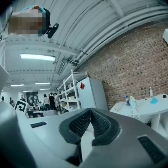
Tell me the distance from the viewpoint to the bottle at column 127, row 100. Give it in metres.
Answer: ~0.71 m.
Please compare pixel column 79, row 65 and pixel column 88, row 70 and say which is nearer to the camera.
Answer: Pixel column 88, row 70.
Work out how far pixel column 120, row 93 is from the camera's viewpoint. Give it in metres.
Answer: ~1.04 m.
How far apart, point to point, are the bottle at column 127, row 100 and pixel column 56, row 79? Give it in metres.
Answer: ~4.99 m.
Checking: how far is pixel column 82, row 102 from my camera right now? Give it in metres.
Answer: ~1.27 m.
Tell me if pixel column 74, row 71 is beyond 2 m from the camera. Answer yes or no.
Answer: Yes.
